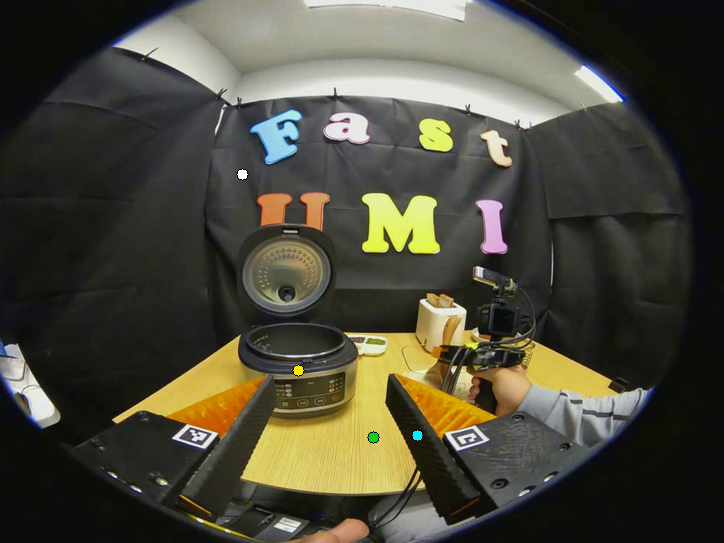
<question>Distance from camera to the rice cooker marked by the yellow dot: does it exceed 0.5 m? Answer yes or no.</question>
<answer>No.</answer>
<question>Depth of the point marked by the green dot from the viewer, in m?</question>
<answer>0.323 m.</answer>
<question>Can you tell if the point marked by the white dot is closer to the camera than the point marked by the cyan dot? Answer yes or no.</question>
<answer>No.</answer>
